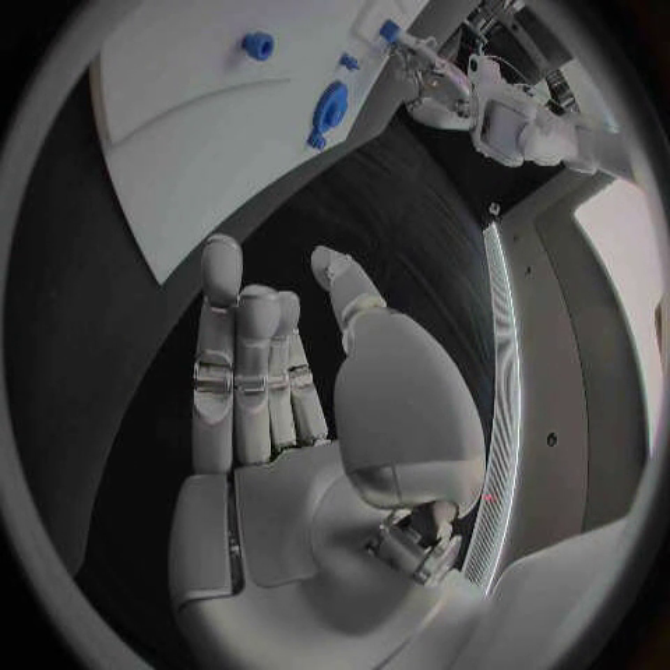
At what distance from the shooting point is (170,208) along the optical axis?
0.328 feet

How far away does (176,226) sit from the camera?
4.58 inches

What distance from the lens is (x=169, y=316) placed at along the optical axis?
0.186 m

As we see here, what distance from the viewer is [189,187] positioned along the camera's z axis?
0.105 metres

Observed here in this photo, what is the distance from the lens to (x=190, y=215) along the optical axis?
0.411 feet
